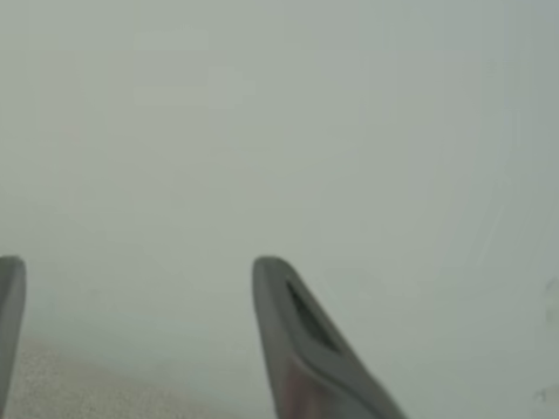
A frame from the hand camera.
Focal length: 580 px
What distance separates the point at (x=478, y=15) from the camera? 49 centimetres from the camera.
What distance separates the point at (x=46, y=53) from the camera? 48 centimetres from the camera.
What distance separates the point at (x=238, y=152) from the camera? 51 centimetres from the camera.
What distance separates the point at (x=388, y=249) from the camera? 54 centimetres from the camera.
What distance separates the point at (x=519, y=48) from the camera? 50 centimetres from the camera.
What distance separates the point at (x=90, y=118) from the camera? 49 centimetres from the camera.
